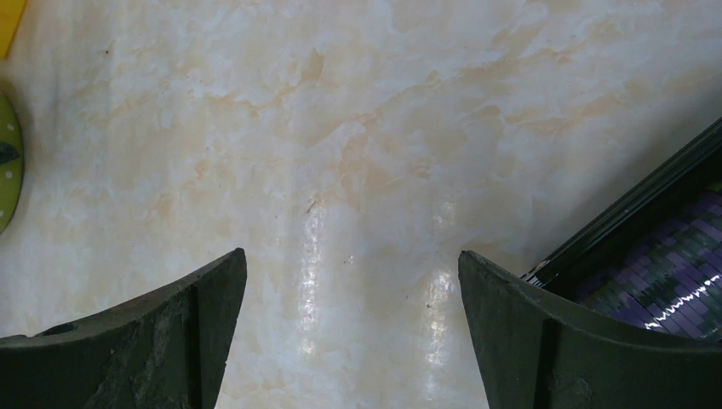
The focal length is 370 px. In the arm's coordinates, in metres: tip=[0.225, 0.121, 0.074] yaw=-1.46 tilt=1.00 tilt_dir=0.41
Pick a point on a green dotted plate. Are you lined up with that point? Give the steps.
Green dotted plate: at (11, 168)
Going straight down, the gripper lands at: (401, 250)
Error right in the picture: about -0.393 m
Error up in the picture: about 0.072 m
Picture right, in the arm's axes = (cos(yaw), sin(yaw)) = (cos(-1.46), sin(-1.46)) = (0.111, -0.994)
Picture up, in the arm's axes = (-sin(yaw), cos(yaw)) = (0.994, 0.111)
Move = error right * picture right + error up * picture up = -0.393 * (0.111, -0.994) + 0.072 * (0.994, 0.111) = (0.028, 0.399) m
New position = tip + move = (0.225, 0.121) + (0.028, 0.399) = (0.253, 0.520) m
Distance to move = sqrt(0.028^2 + 0.399^2) = 0.400 m
Lined up (within 0.02 m)? 0.400 >= 0.02, so no
